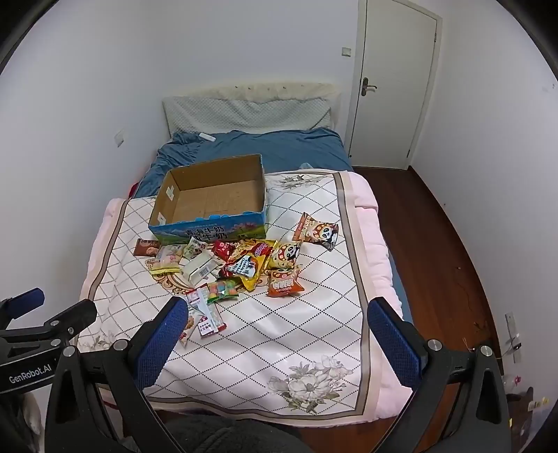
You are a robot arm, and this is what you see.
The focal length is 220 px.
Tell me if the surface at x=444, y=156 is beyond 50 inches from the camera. yes
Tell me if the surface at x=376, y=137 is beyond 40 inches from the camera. yes
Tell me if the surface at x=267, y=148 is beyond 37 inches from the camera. yes
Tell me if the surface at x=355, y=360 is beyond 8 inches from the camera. yes
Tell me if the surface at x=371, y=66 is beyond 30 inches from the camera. yes
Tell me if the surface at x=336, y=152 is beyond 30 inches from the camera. yes
